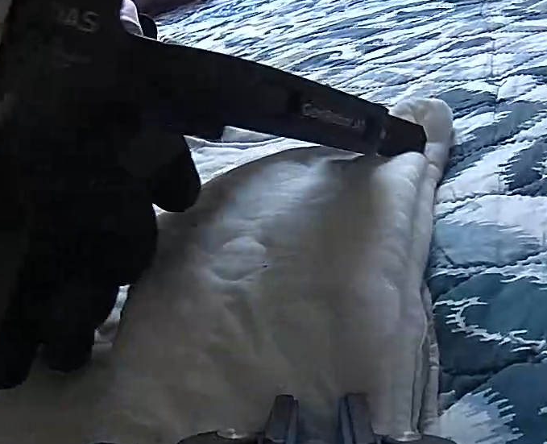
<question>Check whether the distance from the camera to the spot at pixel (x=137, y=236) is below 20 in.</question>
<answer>yep</answer>
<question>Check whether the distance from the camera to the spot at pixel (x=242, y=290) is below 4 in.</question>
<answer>nope</answer>
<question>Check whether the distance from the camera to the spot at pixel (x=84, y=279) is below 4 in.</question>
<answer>nope</answer>
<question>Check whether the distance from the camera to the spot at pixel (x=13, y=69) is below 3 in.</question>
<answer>nope</answer>
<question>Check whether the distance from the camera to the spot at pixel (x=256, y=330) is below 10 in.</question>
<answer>yep</answer>
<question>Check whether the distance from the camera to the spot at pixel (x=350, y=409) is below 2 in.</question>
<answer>nope</answer>
